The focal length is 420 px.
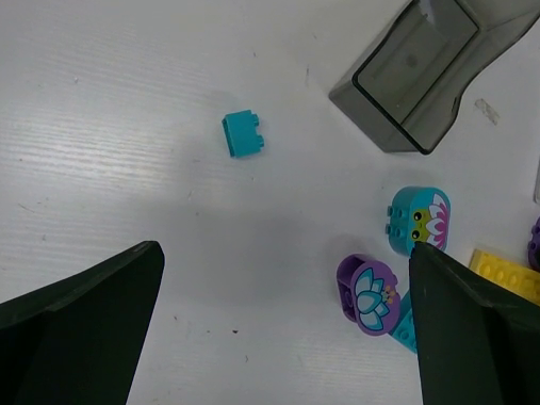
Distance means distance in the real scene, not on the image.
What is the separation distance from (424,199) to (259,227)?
0.447 ft

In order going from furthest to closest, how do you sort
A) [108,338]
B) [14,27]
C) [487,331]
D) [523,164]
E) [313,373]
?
[523,164] > [313,373] > [14,27] > [108,338] > [487,331]

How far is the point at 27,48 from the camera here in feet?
0.979

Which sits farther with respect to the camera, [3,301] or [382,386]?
[382,386]

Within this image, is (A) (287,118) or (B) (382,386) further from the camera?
(B) (382,386)

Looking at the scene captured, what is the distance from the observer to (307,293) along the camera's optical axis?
1.158 ft

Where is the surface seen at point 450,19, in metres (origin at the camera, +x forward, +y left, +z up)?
(0.361, -0.159, 0.161)

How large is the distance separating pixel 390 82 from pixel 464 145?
0.303 feet

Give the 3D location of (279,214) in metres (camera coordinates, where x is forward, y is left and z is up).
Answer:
(0.343, -0.008, -0.010)

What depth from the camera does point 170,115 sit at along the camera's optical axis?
0.321 m

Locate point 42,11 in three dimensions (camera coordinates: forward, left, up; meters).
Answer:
(0.299, 0.159, 0.134)

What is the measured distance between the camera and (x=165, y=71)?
12.51 inches

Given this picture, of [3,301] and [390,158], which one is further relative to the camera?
[390,158]

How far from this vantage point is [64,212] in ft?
1.021

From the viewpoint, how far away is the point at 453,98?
328 mm

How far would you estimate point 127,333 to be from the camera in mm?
120

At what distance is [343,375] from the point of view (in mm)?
365

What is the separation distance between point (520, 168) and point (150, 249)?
0.376 meters

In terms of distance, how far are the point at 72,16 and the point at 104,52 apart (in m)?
0.032

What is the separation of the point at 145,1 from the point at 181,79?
61 mm

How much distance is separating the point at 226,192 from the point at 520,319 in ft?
0.886

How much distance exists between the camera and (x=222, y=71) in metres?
0.326

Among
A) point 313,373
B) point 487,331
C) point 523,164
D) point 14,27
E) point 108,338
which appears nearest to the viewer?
point 487,331
